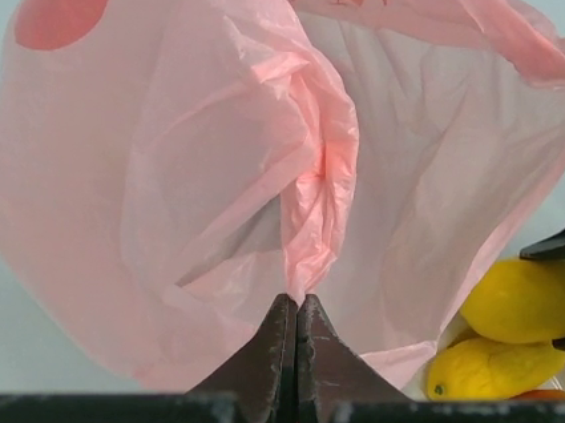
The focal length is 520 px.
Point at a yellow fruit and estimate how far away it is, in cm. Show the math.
Location: (527, 301)
Edges: (536, 261), (536, 341)
Span in pixels = 341 − 261 = 80 px
Real span ≈ 5.4 cm
Distance from the camera = focal length × real span / span in pixels = 520 × 5.4 / 80 = 35.1 cm
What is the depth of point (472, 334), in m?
0.376
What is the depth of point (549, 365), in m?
0.369
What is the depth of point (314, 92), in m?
0.141
